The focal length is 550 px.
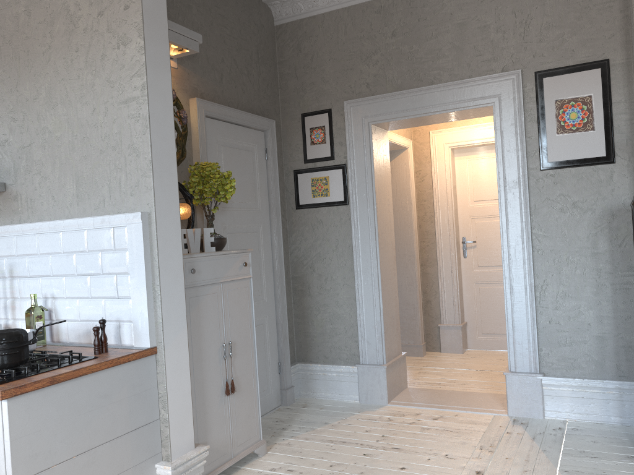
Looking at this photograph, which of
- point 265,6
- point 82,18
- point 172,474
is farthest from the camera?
point 265,6

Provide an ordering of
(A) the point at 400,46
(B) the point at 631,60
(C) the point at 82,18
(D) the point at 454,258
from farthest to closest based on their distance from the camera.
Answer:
1. (D) the point at 454,258
2. (A) the point at 400,46
3. (B) the point at 631,60
4. (C) the point at 82,18

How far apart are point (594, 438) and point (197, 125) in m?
3.18

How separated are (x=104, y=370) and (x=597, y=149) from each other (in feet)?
10.4

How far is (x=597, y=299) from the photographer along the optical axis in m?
3.62

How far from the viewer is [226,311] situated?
3192 millimetres

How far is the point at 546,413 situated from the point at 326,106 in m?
2.82

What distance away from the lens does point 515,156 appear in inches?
150

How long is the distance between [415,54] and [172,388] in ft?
9.51

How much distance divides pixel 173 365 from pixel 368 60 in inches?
108

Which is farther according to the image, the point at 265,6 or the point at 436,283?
the point at 436,283

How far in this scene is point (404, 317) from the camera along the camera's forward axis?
19.2 ft

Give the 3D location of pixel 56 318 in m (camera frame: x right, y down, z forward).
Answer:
(-1.53, 0.44, 2.94)

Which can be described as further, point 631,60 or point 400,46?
point 400,46

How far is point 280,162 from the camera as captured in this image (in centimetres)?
460

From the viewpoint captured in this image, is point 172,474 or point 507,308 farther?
point 507,308

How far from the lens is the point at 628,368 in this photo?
11.7 ft

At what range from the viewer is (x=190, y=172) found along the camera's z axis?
324 centimetres

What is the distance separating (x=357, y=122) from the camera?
431 centimetres

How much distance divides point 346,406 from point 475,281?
2320 millimetres

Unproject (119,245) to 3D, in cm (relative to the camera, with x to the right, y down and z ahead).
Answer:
(-110, 4, 272)

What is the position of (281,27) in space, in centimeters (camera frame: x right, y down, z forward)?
(-50, -177, 461)

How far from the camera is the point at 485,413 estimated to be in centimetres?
391
